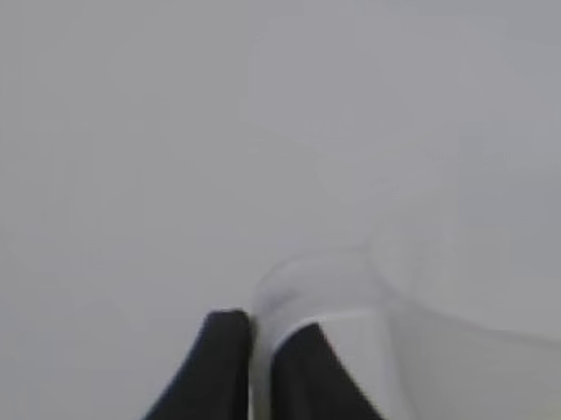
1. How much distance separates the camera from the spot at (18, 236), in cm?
46.0 cm
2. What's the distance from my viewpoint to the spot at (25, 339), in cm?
45.7 cm
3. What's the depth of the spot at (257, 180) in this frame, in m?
0.490 m
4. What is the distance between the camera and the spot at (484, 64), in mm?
528 mm
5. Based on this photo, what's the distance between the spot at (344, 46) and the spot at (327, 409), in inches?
17.1 in
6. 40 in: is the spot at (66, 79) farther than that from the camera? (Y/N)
N
